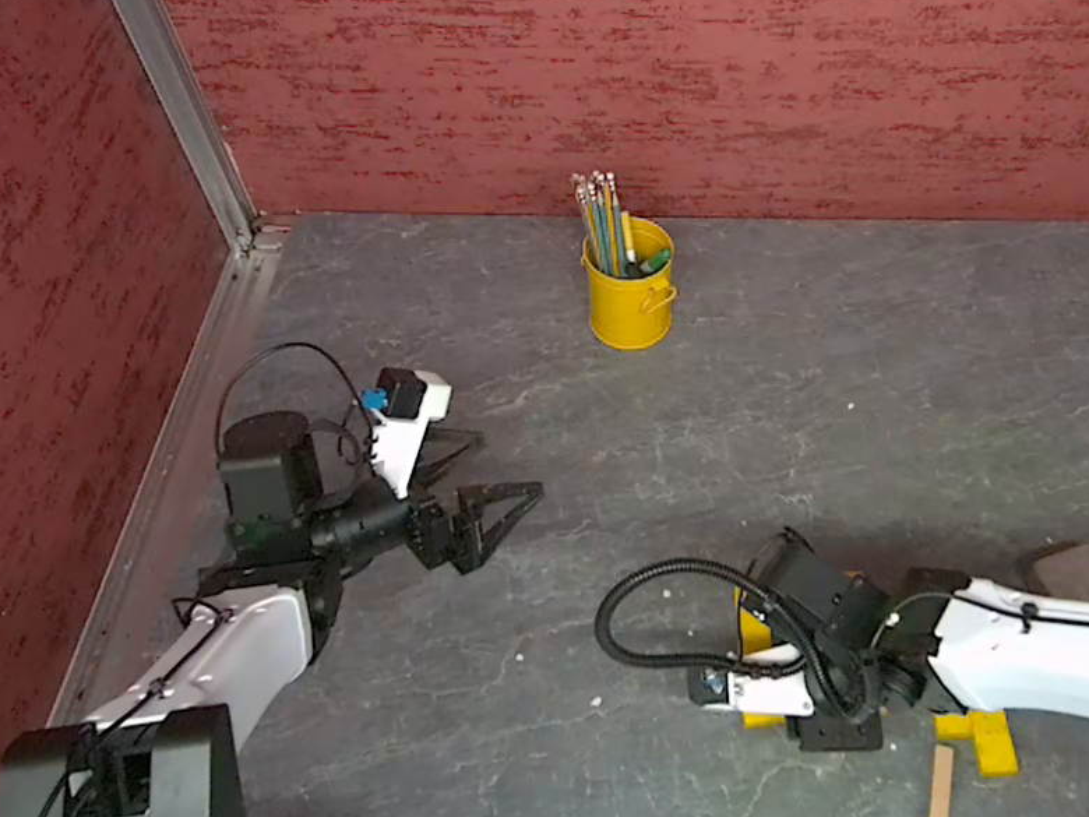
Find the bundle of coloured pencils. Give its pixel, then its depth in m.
(609, 229), 1.043 m
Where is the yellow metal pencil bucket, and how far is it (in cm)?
(635, 313), 106.8 cm
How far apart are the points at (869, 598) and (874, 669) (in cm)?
6.9
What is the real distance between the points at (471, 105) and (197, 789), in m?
0.826
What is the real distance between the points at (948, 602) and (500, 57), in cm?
74.5
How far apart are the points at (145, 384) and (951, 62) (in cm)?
91.9
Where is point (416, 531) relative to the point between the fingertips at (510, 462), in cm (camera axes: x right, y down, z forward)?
-5.8, 4.1, -7.7
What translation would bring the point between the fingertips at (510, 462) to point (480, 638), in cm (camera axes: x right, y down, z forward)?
-3.7, 16.6, 6.2
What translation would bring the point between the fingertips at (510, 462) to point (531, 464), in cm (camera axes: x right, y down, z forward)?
-0.9, 2.7, 18.2
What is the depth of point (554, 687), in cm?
88.1
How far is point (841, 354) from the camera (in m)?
1.119
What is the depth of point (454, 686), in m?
0.880
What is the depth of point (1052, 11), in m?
1.040
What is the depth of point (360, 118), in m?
1.157
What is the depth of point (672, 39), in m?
1.060
